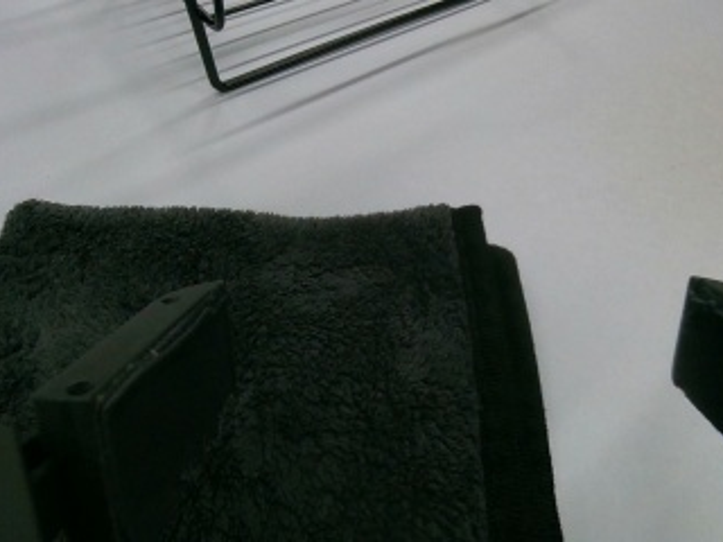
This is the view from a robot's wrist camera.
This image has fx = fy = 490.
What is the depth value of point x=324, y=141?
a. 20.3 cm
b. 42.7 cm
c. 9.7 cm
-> a
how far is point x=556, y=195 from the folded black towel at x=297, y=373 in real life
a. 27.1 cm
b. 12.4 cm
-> b
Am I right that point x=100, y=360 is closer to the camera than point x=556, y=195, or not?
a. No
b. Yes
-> b
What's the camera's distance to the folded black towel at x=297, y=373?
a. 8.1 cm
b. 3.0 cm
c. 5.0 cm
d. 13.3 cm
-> d
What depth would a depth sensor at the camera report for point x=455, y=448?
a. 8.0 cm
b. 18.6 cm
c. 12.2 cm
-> c
